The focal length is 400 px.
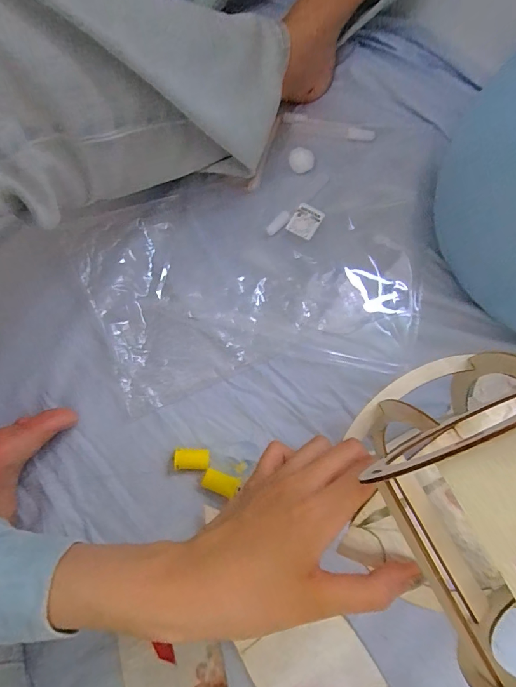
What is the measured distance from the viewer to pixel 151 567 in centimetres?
22.6

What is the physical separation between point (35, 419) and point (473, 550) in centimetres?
34.3

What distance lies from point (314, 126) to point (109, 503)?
0.48 m

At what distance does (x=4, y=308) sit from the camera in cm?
41.5

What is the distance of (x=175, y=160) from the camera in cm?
39.4

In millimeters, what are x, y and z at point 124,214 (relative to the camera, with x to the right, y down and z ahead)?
(-144, -139, 432)

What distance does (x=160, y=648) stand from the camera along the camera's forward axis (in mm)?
322

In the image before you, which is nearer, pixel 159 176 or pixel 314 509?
pixel 314 509

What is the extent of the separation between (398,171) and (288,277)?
183 millimetres

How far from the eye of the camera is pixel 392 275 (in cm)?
42.9

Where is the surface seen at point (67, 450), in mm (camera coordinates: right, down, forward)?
(-181, 101, 378)

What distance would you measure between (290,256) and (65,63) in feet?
0.83

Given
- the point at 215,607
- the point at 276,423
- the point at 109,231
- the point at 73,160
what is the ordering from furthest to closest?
the point at 109,231 → the point at 276,423 → the point at 73,160 → the point at 215,607

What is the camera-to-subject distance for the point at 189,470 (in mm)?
369

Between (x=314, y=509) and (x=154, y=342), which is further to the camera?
(x=154, y=342)

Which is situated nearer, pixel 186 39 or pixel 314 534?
pixel 314 534

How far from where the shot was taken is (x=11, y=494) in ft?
1.09

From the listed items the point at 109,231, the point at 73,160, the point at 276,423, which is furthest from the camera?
the point at 109,231

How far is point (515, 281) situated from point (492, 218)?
0.07 metres

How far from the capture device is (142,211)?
43.8 cm

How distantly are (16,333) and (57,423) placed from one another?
12.2cm

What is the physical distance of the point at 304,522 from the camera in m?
0.23

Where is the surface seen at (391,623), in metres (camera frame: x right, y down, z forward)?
(0.111, 0.233, 0.333)
